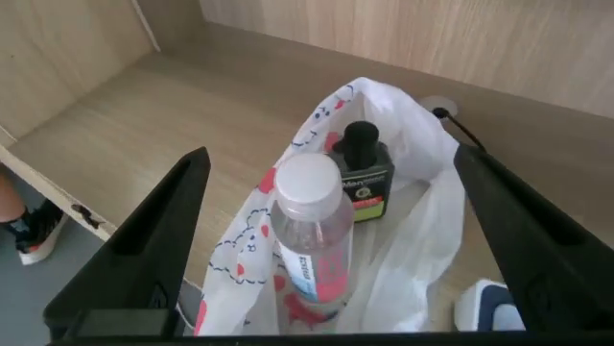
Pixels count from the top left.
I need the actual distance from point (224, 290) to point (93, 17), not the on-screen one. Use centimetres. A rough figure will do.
57 centimetres
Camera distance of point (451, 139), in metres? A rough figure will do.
It's roughly 0.34 metres from the lens.
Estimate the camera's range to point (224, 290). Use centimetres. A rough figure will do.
That's 23 centimetres.
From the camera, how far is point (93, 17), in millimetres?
Estimated at 547 millimetres.
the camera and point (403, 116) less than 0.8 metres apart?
Yes
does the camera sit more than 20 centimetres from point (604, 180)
Yes
